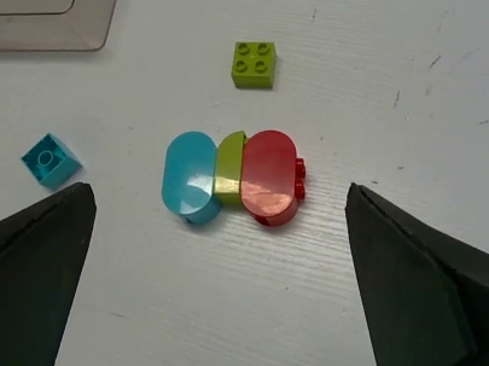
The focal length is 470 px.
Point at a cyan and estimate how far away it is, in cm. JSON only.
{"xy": [190, 176], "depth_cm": 33.9}
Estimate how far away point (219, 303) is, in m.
0.33
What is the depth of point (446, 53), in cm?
36.9
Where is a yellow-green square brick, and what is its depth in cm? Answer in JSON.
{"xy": [254, 64], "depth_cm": 37.3}
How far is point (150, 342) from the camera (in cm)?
33.3
